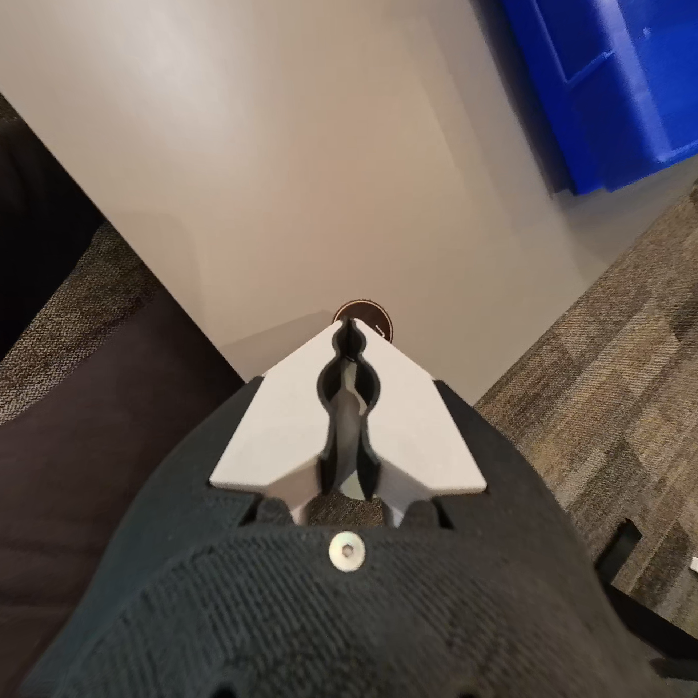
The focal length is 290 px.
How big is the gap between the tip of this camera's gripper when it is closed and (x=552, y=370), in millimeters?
1161

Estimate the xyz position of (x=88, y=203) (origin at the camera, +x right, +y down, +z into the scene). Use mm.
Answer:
(-370, -206, 415)

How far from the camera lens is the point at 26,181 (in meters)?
0.333

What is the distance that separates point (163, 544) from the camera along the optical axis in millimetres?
54

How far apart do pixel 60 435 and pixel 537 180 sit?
1.181 feet

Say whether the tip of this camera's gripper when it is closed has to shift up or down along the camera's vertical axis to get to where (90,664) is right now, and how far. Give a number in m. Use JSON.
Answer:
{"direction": "down", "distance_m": 0.056}

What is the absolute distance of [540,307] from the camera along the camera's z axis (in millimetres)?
197

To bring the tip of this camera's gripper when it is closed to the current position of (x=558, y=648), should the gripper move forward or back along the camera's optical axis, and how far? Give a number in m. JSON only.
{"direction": "back", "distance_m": 0.113}

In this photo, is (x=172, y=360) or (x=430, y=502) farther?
(x=172, y=360)

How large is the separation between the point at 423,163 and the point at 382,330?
0.327 feet

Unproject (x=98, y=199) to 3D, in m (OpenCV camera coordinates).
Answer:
(-0.102, -0.061, 0.119)

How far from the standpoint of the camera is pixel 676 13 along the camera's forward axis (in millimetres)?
223

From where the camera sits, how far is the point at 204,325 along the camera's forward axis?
13.6cm

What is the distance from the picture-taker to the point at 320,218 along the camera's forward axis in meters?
0.154

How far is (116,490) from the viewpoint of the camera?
0.657ft

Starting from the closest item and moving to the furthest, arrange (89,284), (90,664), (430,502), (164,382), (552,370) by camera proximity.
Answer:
(90,664) → (430,502) → (164,382) → (89,284) → (552,370)

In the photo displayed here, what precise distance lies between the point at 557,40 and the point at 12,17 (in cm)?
25.3

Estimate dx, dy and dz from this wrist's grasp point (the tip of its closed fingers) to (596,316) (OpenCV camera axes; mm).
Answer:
(942, -108, 965)

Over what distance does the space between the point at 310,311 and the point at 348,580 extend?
122mm

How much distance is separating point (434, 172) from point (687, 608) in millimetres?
1992

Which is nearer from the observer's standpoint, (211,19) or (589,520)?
(211,19)

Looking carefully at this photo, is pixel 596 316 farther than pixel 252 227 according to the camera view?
Yes

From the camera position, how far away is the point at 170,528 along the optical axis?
5.6cm

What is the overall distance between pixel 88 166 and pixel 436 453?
0.569 ft

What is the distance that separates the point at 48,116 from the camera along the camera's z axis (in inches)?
4.74

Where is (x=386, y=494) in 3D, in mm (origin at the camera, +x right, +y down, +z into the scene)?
(9, 36, 72)

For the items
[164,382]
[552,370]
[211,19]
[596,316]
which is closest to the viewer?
[211,19]
